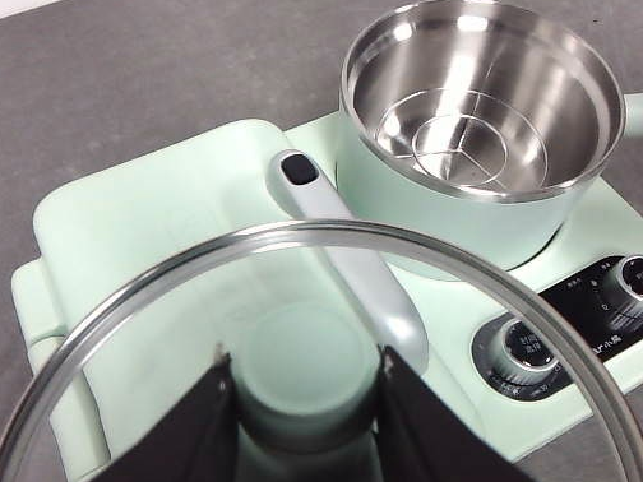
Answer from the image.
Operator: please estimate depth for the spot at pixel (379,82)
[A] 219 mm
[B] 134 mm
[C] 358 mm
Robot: [C]
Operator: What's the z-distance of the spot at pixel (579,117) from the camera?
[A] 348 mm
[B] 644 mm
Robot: [A]
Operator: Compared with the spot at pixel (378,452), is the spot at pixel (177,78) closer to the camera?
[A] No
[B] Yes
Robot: [A]
